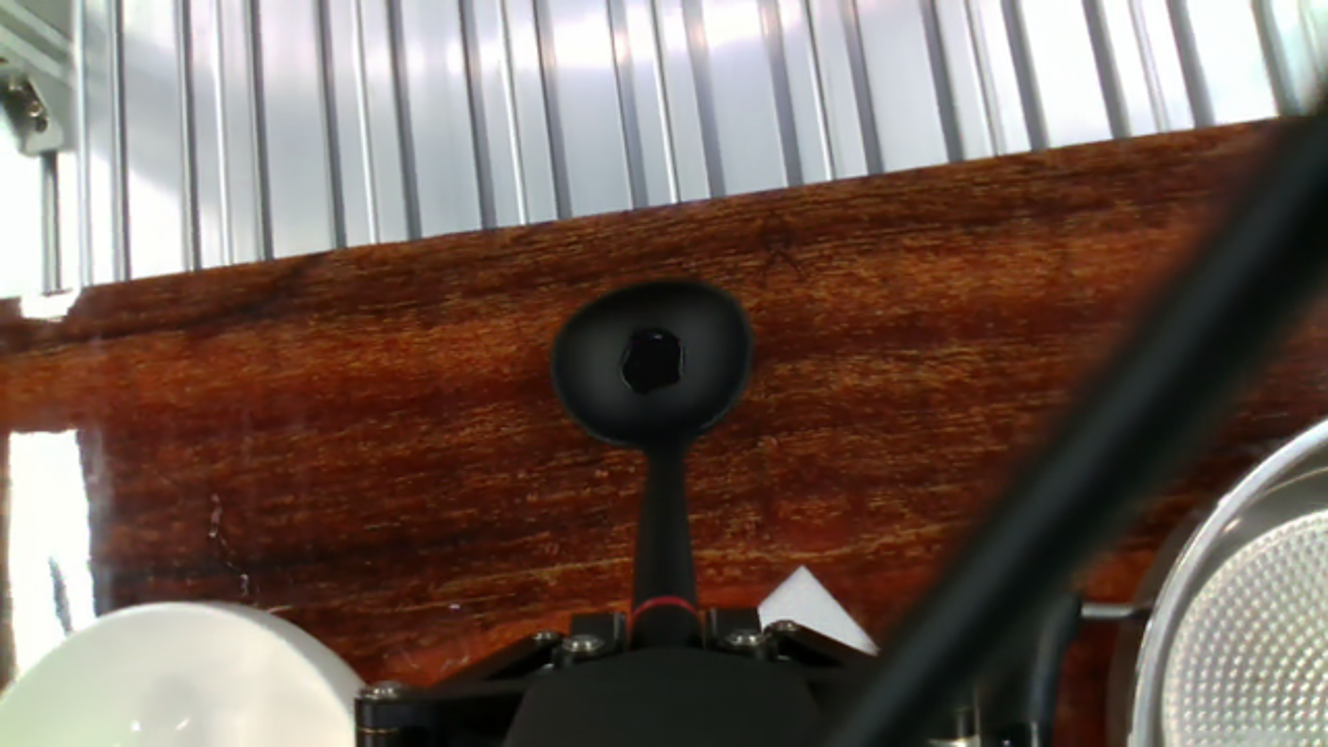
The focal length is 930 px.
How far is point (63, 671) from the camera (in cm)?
40.2
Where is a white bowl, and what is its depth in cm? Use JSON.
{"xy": [181, 675], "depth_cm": 44.6}
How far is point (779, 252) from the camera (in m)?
0.473
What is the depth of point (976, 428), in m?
0.451
